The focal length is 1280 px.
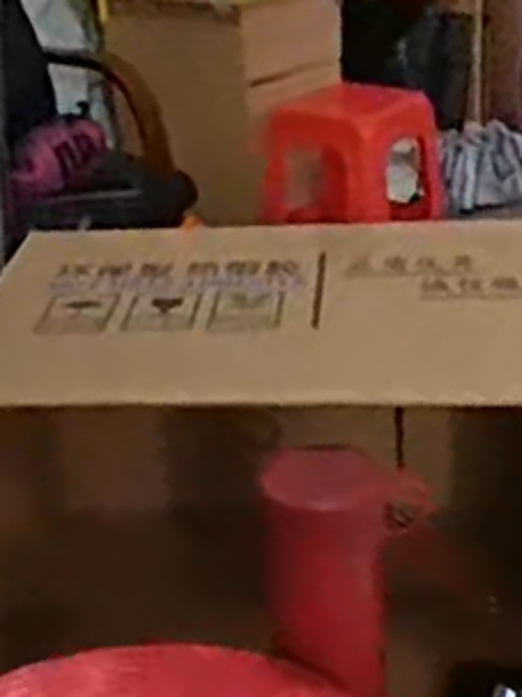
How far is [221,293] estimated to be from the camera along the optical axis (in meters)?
0.834

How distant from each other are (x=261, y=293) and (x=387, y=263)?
0.094 meters

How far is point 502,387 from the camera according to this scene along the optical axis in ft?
2.360

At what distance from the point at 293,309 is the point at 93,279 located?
13.4 cm

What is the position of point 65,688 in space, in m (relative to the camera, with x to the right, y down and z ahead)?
(-0.102, 0.177, 0.657)

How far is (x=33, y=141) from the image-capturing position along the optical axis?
2.793m

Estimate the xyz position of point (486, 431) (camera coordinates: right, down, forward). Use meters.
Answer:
(0.120, 0.044, 0.677)

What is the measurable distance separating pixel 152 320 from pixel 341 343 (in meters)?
0.116

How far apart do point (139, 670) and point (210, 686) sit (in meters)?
0.042

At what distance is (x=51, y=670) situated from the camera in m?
0.676

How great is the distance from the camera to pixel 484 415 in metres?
0.674

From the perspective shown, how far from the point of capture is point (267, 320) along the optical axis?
79.8 cm

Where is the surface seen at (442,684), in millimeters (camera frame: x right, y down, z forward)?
(110, 202, 754)

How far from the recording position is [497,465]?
2.254ft

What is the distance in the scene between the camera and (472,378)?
0.752 meters

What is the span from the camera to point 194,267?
86.8 centimetres
